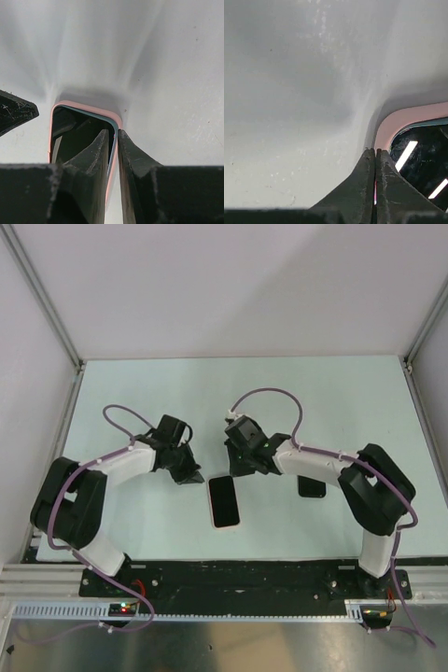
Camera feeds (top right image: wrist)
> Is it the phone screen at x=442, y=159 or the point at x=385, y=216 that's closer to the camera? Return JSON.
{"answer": "point at x=385, y=216"}
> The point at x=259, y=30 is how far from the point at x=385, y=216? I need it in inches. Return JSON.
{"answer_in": 3.2}
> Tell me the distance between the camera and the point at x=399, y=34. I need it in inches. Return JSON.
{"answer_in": 5.4}
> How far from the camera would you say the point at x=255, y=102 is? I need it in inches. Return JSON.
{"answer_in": 5.2}
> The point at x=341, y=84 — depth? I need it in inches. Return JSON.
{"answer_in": 5.6}
